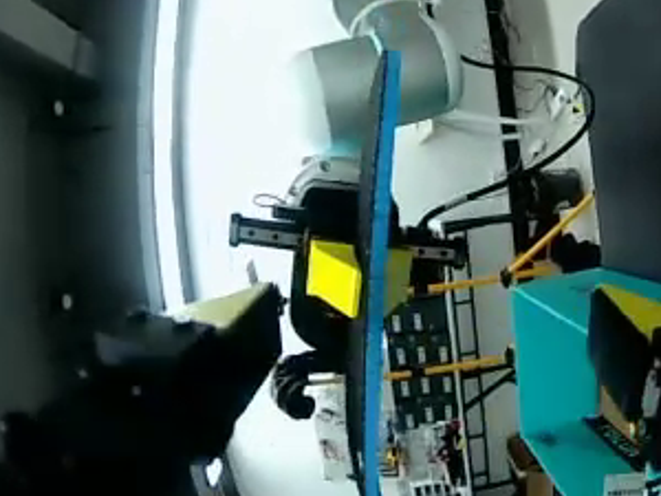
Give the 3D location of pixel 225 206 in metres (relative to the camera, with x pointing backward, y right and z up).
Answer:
(-3.300, -0.758, 0.273)

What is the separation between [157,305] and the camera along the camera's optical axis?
3.092 metres

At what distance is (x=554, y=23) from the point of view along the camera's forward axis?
214.9cm

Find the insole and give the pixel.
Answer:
[375, 292]

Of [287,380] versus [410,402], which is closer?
[287,380]

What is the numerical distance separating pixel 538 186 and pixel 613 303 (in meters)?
2.361

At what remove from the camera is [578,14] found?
6.039 ft

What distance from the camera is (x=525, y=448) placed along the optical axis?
3.042 meters

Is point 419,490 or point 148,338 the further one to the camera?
point 419,490

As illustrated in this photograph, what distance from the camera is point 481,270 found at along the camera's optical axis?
122.76 inches

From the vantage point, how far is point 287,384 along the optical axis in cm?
256.6

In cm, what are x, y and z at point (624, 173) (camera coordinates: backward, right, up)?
(-54.8, 40.7, 8.8)

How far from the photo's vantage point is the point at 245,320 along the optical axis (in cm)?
9.7

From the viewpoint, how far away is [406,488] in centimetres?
334.8

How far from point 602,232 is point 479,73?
9.088 feet

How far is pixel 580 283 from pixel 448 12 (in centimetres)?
304.8

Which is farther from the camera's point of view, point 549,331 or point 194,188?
point 194,188

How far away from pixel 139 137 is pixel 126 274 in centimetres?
100.5
